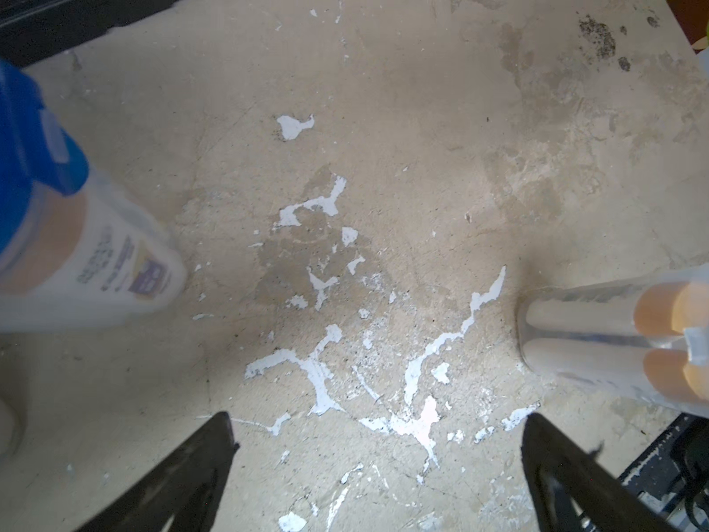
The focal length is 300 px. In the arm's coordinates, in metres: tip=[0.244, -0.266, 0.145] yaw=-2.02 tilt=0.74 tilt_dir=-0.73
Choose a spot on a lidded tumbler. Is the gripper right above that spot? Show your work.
Lidded tumbler: pixel (60, 248)
Going straight down, the gripper lands at: (334, 379)
Error right in the image: about -0.107 m
Error up in the image: about 0.056 m
Image right, in the arm's axes = (cos(yaw), sin(yaw)) = (cos(-2.02), sin(-2.02)) = (-0.434, -0.901)
Image up, in the arm's axes = (-sin(yaw), cos(yaw)) = (0.901, -0.434)
Move = error right * image right + error up * image up = -0.107 * (-0.434, -0.901) + 0.056 * (0.901, -0.434) = (0.097, 0.072) m
New position = tip + move = (0.244, -0.266) + (0.097, 0.072) = (0.341, -0.194) m
Length of the move = sqrt(0.097^2 + 0.072^2) = 0.121 m
Lined up (within 0.02 m)? 0.121 >= 0.02, so no
